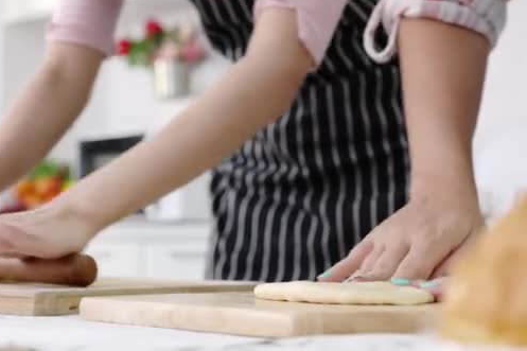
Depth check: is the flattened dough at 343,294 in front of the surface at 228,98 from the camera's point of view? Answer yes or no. Yes.
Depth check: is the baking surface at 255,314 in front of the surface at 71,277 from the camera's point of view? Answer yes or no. Yes.
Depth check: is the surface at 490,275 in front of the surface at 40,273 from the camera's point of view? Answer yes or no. Yes.
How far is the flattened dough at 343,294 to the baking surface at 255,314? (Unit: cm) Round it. 12
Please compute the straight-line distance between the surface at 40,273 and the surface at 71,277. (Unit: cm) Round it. 4
